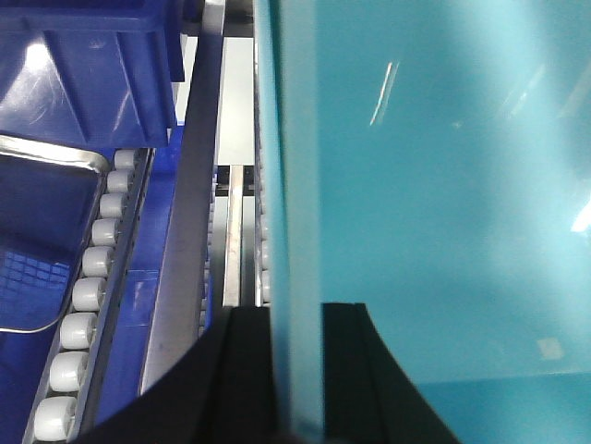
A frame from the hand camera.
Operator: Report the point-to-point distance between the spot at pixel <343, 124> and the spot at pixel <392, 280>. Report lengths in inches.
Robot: 3.5
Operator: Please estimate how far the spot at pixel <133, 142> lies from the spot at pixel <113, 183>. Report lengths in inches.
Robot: 2.2
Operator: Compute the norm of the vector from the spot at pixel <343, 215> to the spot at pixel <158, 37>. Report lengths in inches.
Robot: 11.1
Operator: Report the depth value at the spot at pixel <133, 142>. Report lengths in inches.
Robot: 20.4
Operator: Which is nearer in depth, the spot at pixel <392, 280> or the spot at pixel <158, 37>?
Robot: spot at pixel <392, 280>
